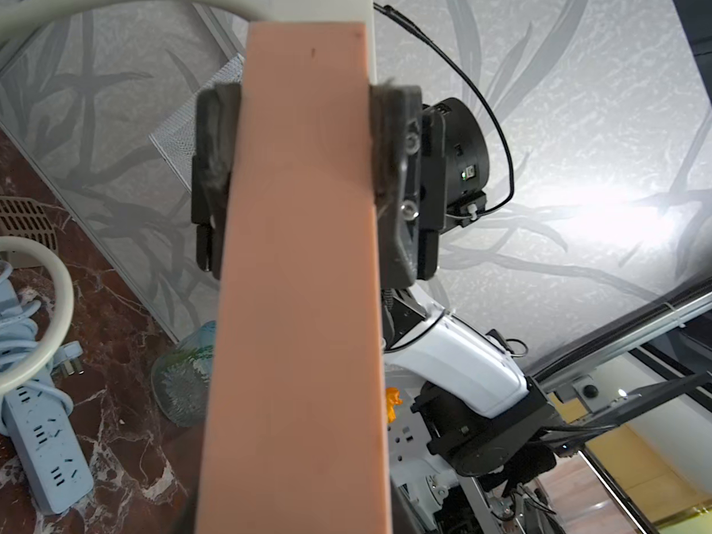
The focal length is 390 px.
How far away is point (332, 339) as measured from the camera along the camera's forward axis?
0.07m

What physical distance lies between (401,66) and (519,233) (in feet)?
1.15

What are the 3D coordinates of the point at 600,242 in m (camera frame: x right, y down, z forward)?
(0.426, -0.041, 0.778)

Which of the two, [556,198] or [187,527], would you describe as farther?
[556,198]

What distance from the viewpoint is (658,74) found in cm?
69.4

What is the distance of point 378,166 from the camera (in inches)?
3.37

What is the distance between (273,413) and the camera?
0.07 m

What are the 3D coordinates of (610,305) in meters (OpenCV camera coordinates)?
(0.464, 0.066, 0.815)

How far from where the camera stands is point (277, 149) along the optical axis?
0.09 m

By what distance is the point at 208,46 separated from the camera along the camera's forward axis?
0.61 meters

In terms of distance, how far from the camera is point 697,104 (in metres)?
0.71

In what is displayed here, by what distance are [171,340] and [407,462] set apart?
1.483ft

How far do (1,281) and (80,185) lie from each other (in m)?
0.39

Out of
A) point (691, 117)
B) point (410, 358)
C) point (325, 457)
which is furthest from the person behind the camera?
point (691, 117)

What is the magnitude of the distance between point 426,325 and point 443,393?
18.3 centimetres

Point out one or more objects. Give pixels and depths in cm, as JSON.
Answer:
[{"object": "blue power strip", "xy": [28, 399], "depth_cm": 33.9}]

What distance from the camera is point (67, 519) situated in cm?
35.5

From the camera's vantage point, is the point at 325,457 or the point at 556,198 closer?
the point at 325,457
